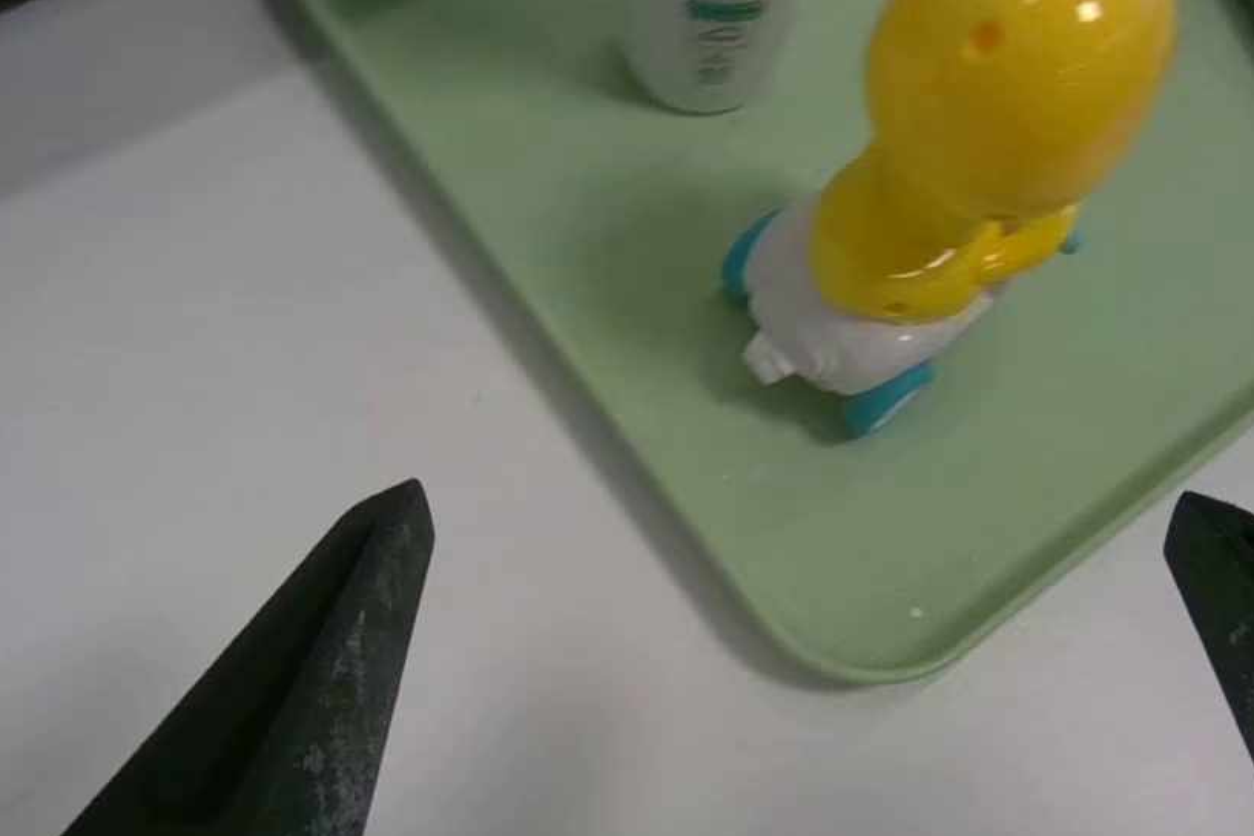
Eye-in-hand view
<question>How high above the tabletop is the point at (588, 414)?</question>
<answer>0 mm</answer>
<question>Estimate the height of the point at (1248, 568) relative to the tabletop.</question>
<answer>139 mm</answer>
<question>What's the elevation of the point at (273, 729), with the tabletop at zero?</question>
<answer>144 mm</answer>
